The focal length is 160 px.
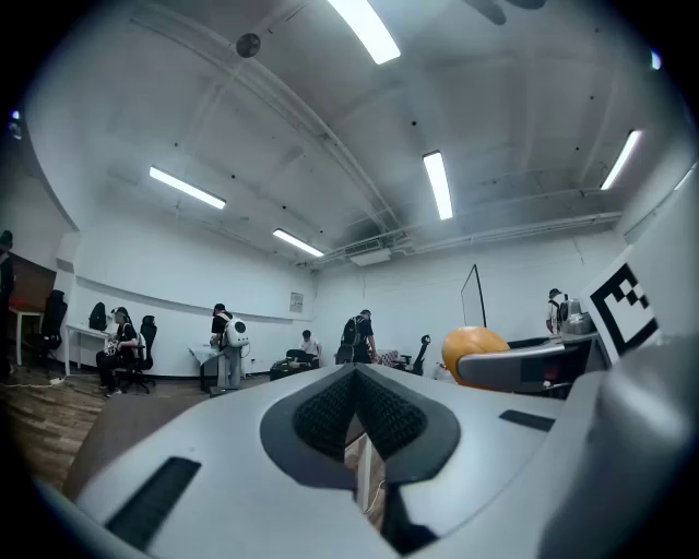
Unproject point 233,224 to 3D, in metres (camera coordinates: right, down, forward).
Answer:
(-2.916, -1.354, 3.403)

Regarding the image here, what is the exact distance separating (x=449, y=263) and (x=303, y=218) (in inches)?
144.94

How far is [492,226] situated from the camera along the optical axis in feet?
10.70

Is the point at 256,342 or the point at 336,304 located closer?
the point at 256,342

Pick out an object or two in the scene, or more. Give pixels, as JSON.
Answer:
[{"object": "food", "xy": [471, 344]}]

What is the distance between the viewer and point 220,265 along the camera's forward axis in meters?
3.33

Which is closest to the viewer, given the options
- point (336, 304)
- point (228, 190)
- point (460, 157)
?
point (460, 157)

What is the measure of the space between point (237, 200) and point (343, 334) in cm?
346.8

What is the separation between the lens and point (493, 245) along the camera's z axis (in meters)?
3.15

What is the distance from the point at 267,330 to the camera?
4.15 meters

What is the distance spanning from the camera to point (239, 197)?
2.74 meters

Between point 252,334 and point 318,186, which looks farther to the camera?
point 252,334

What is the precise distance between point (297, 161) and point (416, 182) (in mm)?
2129

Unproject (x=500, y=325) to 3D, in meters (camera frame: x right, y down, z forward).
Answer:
(3.119, 0.977, 2.722)

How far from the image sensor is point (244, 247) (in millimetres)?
3887

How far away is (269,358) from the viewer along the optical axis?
13.189ft

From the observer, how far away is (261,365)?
12.464 ft

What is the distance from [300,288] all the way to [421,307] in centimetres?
371.1
